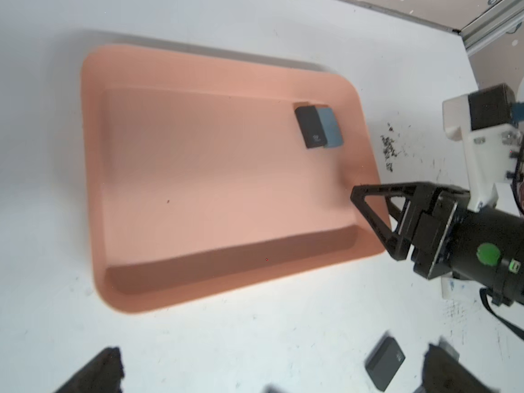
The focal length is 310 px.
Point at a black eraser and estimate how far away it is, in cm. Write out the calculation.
Position in the image: (388, 357)
Edge pixels: (372, 381), (397, 344)
Apparent span = √((397 − 372)² + (381 − 344)²) = 45 px
True span ≈ 4.4 cm
Depth = focal length × true span ÷ apparent span = 310 × 4.4 ÷ 45 = 30.3 cm
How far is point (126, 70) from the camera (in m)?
0.257
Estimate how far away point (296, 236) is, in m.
0.308
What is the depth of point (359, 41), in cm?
44.1
